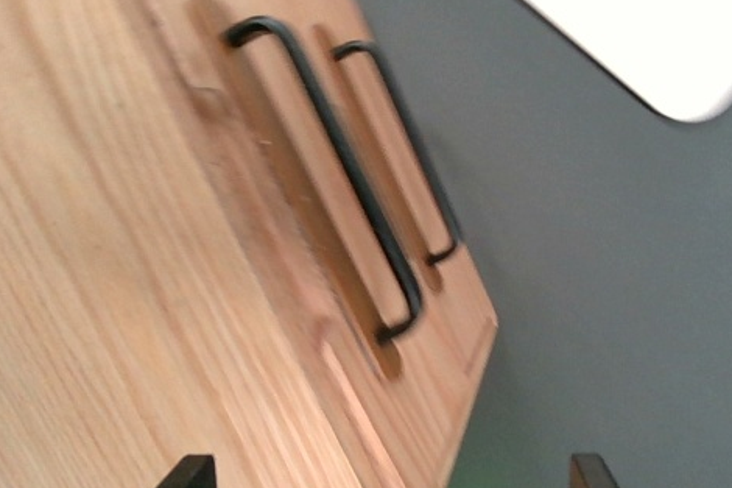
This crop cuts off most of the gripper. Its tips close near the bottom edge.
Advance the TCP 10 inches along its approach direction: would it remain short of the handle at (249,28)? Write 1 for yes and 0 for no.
0
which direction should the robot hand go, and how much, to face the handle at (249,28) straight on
Left: 2.7 inches, then up: 5.6 inches.
